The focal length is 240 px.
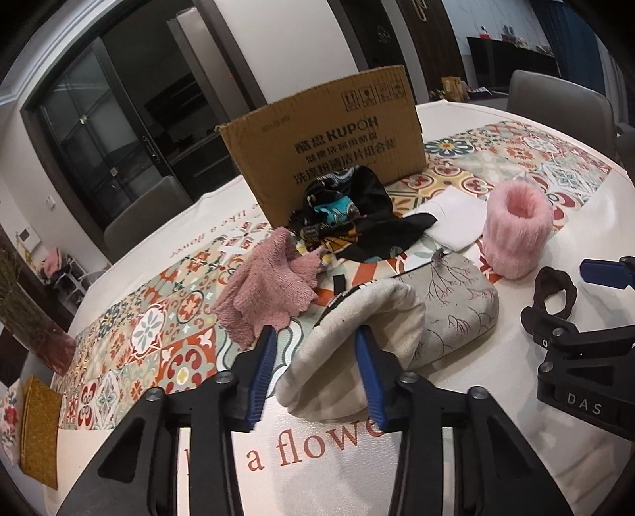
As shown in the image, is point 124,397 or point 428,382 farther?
point 124,397

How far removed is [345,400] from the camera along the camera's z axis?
124mm

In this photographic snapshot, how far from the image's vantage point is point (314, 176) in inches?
10.68

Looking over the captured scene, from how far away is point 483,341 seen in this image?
0.13 meters

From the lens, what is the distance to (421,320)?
11.4cm

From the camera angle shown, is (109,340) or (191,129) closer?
(109,340)

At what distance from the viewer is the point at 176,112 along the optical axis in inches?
97.73

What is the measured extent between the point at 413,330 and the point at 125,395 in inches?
13.12

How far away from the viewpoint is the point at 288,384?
0.12m

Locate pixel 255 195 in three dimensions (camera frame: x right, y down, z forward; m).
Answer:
(-0.069, -0.088, 0.271)

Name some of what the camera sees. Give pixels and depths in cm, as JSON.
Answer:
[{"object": "cream canvas bag", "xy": [324, 359], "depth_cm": 11.4}]

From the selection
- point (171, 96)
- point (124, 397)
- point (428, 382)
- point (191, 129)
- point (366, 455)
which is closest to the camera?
point (428, 382)

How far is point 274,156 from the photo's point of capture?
245mm

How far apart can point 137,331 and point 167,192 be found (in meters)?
0.50

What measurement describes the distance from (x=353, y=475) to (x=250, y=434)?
0.08m

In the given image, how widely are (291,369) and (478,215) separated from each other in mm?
222

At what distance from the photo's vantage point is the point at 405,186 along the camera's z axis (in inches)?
11.43

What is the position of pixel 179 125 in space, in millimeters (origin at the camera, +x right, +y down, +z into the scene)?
(-1927, -2066, 2641)
